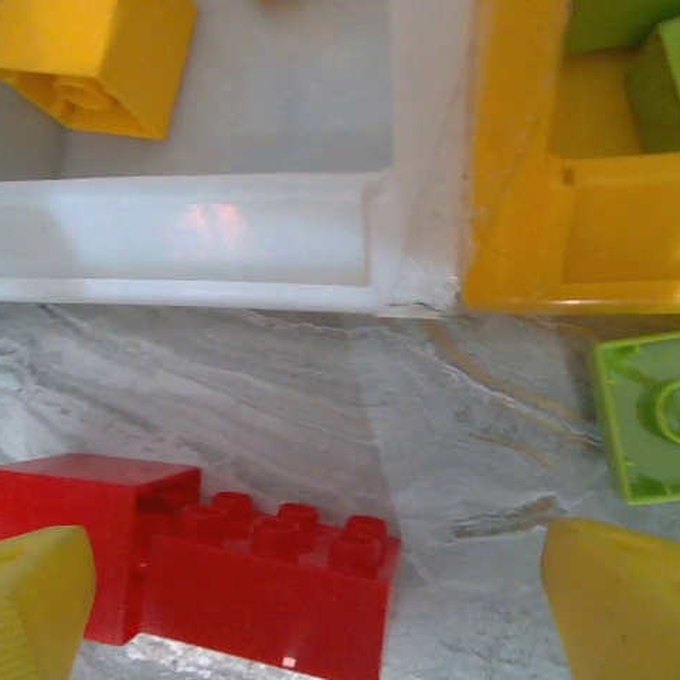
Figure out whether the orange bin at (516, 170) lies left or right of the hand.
Right.

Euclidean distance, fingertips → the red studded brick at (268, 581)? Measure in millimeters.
16 mm.

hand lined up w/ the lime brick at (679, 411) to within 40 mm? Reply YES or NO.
NO.

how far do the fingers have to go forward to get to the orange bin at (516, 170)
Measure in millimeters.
12 mm.

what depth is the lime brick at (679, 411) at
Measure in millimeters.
109 mm.

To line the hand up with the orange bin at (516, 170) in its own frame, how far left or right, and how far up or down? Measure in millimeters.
Right by 28 mm, up by 60 mm.

